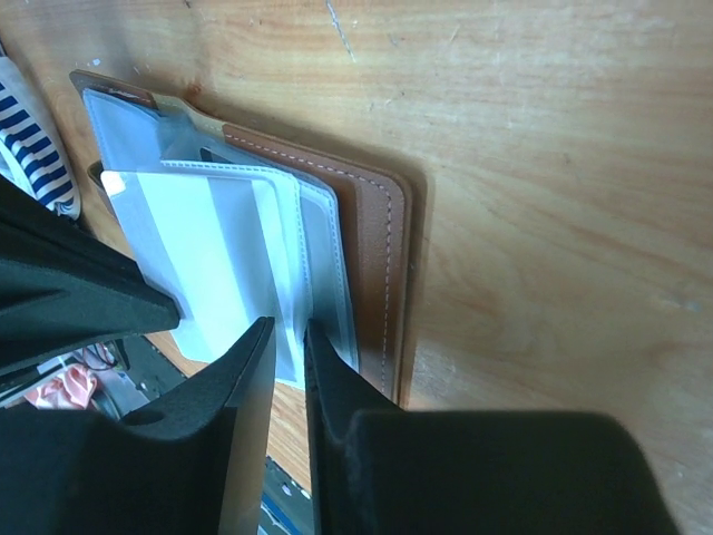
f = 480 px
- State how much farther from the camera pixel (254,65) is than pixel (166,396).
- Close to 39 millimeters.
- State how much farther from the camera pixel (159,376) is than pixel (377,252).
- Close to 281 millimeters.
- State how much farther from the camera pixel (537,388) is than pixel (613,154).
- Close to 32 millimeters.
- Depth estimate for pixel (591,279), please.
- About 86 millimeters from the camera.
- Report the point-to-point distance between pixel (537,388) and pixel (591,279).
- Just about 31 millimeters.
